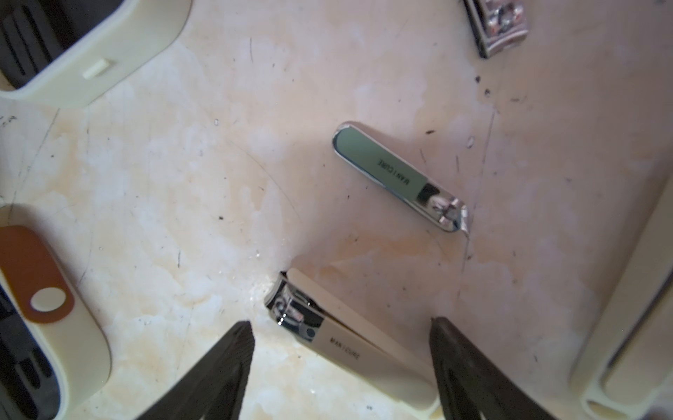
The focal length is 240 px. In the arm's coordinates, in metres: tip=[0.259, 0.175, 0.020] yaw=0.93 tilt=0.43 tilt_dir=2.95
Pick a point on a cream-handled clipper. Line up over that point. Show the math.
Cream-handled clipper: pixel (349, 349)
Where the gripper would land: (343, 325)
Offset right in the picture ≈ 0.003 m
Offset up in the picture ≈ -0.011 m
Picture right, in the arm's axes = (cos(yaw), sin(yaw)) = (cos(0.93), sin(0.93)) = (0.598, 0.802)
Picture up, in the arm's axes = (-sin(yaw), cos(yaw)) = (-0.802, 0.598)
Move = offset right × picture right + offset up × picture up = 0.003 × (0.598, 0.802) + (-0.011) × (-0.802, 0.598) = (0.011, -0.004) m
Goal = tip + move = (0.259, 0.175) + (0.011, -0.004) = (0.270, 0.171) m
Length of the move = √(0.011² + (-0.004)²) = 0.012 m
Lined up to begin with (within 0.02 m)? 0.012 < 0.02, so yes
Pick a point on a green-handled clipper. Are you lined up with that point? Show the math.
Green-handled clipper: pixel (396, 177)
Where the gripper would land: (343, 325)
Offset right in the picture ≈ 0.022 m
Offset up in the picture ≈ 0.061 m
Picture right, in the arm's axes = (cos(yaw), sin(yaw)) = (cos(0.93), sin(0.93)) = (0.598, 0.802)
Picture up, in the arm's axes = (-sin(yaw), cos(yaw)) = (-0.802, 0.598)
Move = offset right × picture right + offset up × picture up = 0.022 × (0.598, 0.802) + 0.061 × (-0.802, 0.598) = (-0.036, 0.054) m
Goal = tip + move = (0.259, 0.175) + (-0.036, 0.054) = (0.223, 0.229) m
Length of the move = √((-0.036)² + 0.054²) = 0.065 m
Lined up (within 0.02 m)? 0.065 ≥ 0.02, so no
